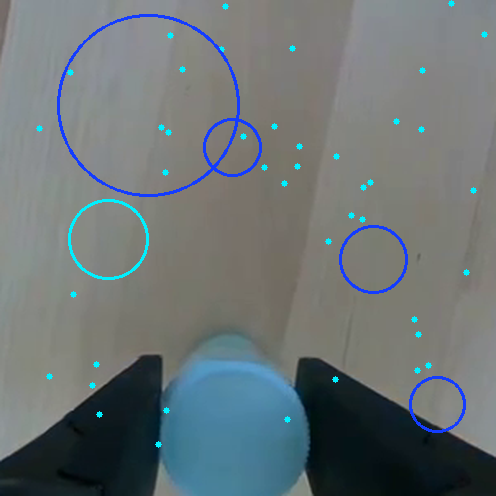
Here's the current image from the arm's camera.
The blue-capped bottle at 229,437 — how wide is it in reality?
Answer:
Roughly 0.026 m.
